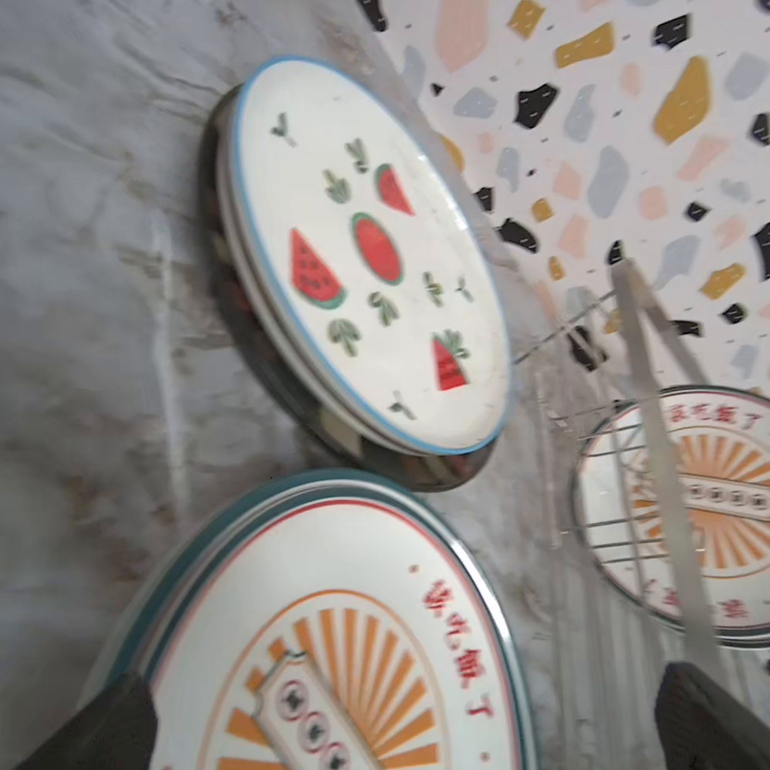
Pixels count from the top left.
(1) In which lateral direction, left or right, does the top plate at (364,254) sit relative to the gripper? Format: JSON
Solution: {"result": "left"}
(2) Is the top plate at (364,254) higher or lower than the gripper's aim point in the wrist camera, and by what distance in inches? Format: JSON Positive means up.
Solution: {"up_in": 1.3}
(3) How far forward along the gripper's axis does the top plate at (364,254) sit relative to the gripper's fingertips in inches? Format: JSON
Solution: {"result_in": 8.4}
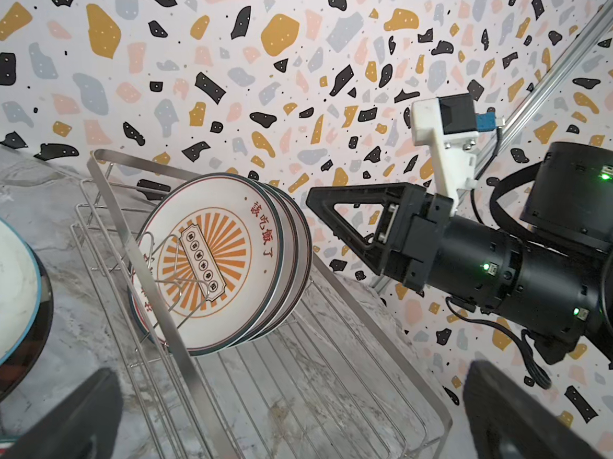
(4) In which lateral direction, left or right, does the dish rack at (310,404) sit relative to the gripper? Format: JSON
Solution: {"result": "right"}
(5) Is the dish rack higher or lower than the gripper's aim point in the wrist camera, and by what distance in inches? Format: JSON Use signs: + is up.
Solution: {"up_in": -13.5}
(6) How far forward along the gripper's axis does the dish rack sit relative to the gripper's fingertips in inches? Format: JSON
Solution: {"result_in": 8.8}
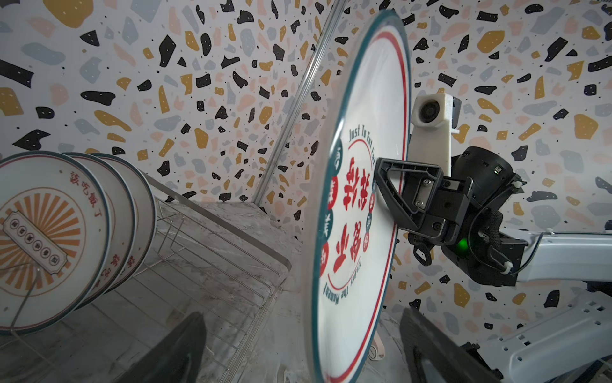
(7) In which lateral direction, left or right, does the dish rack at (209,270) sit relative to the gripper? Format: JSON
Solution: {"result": "left"}
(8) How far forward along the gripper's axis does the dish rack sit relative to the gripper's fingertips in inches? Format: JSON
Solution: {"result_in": 11.3}
